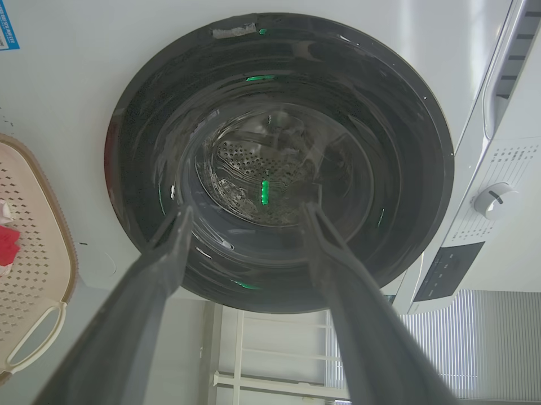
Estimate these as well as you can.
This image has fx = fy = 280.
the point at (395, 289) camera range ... 0.573 m
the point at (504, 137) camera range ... 0.392 m
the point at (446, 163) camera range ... 0.367 m
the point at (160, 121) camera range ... 0.364 m
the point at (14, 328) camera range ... 0.393 m
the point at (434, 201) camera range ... 0.394 m
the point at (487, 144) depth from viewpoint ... 0.397 m
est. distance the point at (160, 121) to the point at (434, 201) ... 0.394 m
